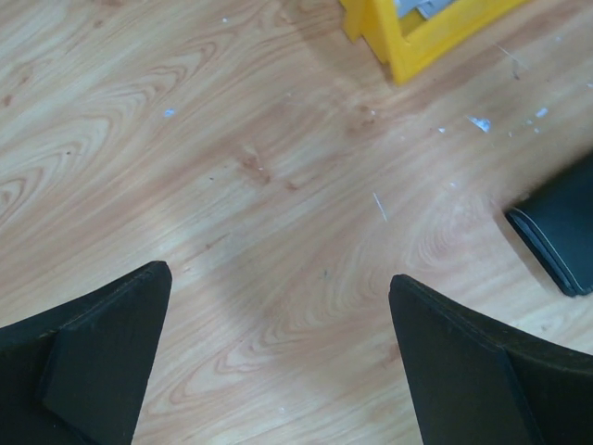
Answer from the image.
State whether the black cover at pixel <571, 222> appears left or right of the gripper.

Right.

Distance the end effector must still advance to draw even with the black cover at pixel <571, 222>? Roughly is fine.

88 millimetres.

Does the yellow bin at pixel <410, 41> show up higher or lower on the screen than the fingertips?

Higher.

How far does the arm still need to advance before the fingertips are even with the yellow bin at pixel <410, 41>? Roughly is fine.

168 millimetres.

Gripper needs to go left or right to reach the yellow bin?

Right.

